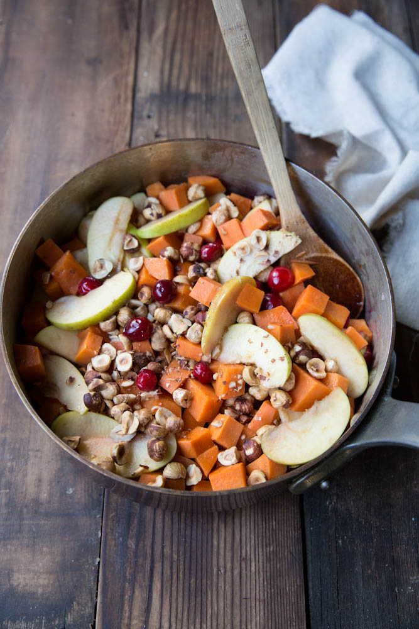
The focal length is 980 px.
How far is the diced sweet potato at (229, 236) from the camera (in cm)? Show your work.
Edge pixels: (226, 221), (235, 244)
True size ≈ 1.7 cm
Apparent size = sqrt((235 - 226)^2 + (244 - 221)^2) = 25 px
Distance from the camera = focal length * true size / apparent size = 980 * 1.7 / 25 = 66.6 cm
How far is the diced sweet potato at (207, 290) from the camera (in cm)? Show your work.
Edge pixels: (211, 279), (197, 302)
True size ≈ 1.8 cm
Apparent size = sqrt((211 - 197)^2 + (302 - 279)^2) = 27 px
Distance from the camera = focal length * true size / apparent size = 980 * 1.8 / 27 = 65.3 cm
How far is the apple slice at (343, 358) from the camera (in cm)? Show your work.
Edge pixels: (302, 315), (363, 393)
True size ≈ 6.6 cm
Apparent size = sqrt((363 - 302)^2 + (393 - 315)^2) = 99 px
Distance from the camera = focal length * true size / apparent size = 980 * 6.6 / 99 = 65.3 cm
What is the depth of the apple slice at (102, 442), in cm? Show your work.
Edge pixels: (51, 425), (172, 459)
True size ≈ 8.2 cm
Apparent size = sqrt((172 - 51)^2 + (459 - 425)^2) = 126 px
Distance from the camera = focal length * true size / apparent size = 980 * 8.2 / 126 = 63.8 cm
